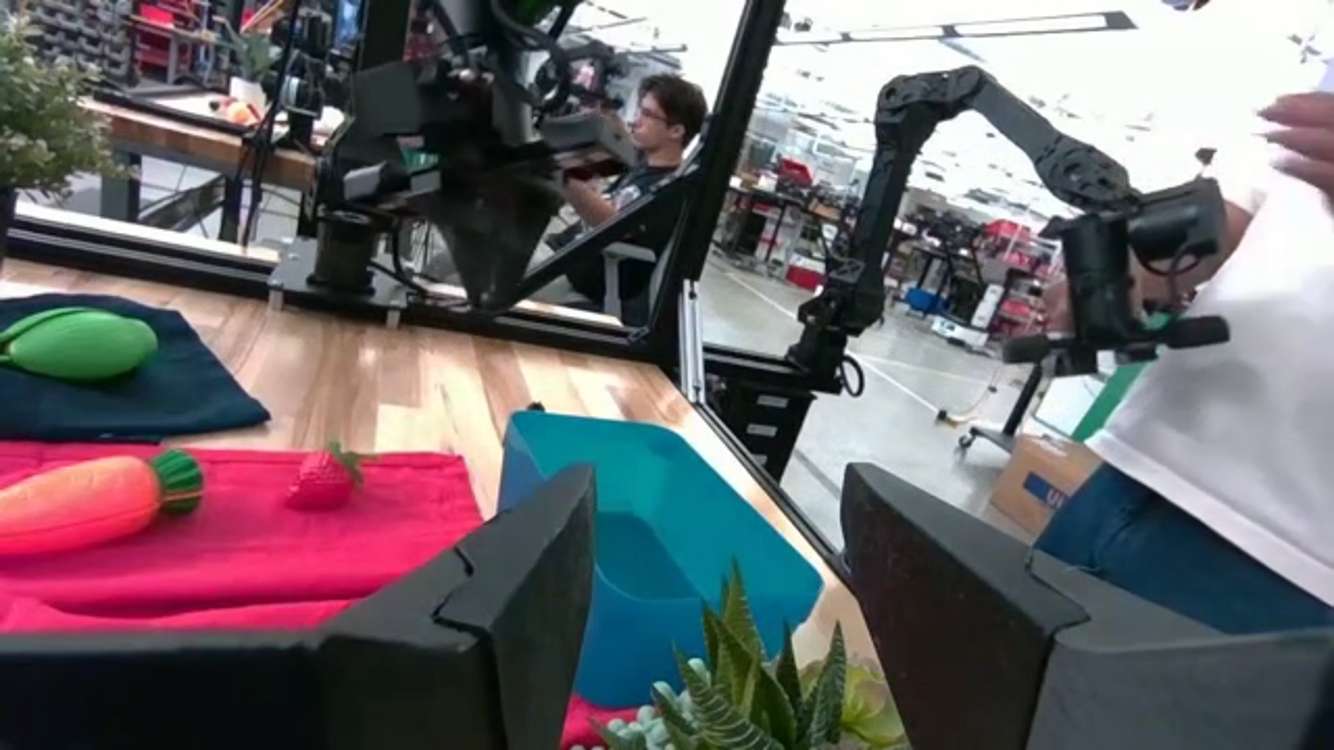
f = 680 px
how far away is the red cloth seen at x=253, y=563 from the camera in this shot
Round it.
0.33 m.

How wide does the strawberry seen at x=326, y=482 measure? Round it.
0.03 m.

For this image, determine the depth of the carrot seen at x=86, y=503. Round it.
0.30 m.

